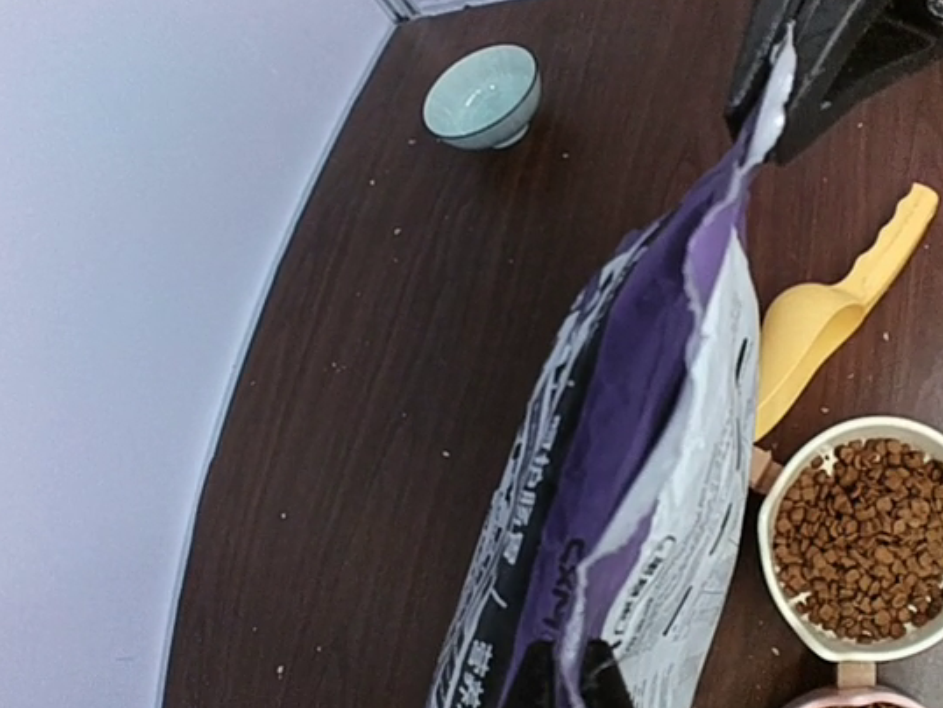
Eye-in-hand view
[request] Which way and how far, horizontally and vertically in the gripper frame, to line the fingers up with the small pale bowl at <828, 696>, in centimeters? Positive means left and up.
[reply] (-13.0, -16.2)
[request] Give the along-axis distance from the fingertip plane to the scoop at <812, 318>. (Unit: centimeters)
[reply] 23.5
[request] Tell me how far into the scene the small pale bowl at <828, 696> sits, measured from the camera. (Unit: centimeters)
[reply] 23.9
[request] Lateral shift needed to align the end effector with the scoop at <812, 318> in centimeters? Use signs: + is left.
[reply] -13.9
